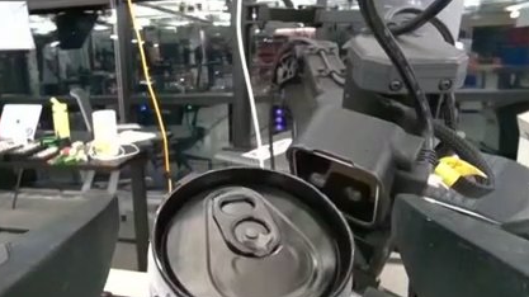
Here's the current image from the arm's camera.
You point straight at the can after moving 0 millimeters to the left and 7 millimeters down.
